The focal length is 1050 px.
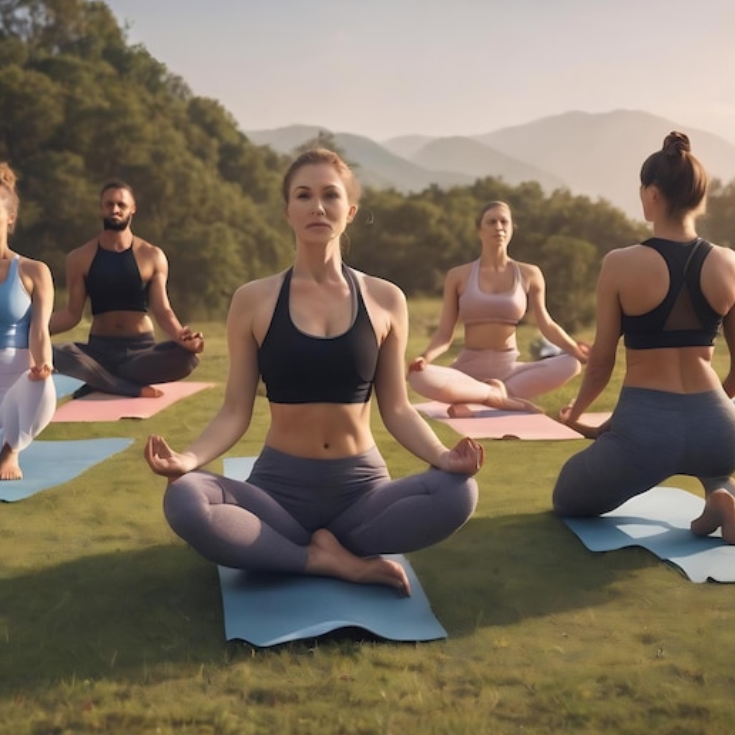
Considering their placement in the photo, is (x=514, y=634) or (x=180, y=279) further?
(x=180, y=279)

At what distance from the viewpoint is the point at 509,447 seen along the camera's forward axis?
635cm

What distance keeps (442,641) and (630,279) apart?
5.35 ft

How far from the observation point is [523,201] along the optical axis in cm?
1897

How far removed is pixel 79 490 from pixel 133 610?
1.80 metres

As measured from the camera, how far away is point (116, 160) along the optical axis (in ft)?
63.0

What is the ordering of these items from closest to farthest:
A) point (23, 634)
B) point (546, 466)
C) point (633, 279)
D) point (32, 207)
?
point (23, 634) < point (633, 279) < point (546, 466) < point (32, 207)

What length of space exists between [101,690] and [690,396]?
8.04ft

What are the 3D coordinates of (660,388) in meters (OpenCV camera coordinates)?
(1.14, 0.08, 4.10)

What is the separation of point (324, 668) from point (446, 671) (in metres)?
0.35

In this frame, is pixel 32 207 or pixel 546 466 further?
pixel 32 207

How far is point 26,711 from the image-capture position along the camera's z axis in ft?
8.75

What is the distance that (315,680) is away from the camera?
289 centimetres

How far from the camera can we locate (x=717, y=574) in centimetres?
376

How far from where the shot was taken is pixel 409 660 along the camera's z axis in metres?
3.05

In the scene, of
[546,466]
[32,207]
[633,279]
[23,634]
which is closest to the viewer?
[23,634]

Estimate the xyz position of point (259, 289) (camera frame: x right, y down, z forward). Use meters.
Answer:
(-0.38, -0.27, 3.68)

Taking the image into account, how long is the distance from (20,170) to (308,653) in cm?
1716

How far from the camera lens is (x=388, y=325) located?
3748 mm

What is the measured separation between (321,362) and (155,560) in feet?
3.55

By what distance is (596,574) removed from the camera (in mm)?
3895

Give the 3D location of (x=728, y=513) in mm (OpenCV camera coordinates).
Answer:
(1397, 564, 4101)

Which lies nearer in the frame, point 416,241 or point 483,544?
point 483,544
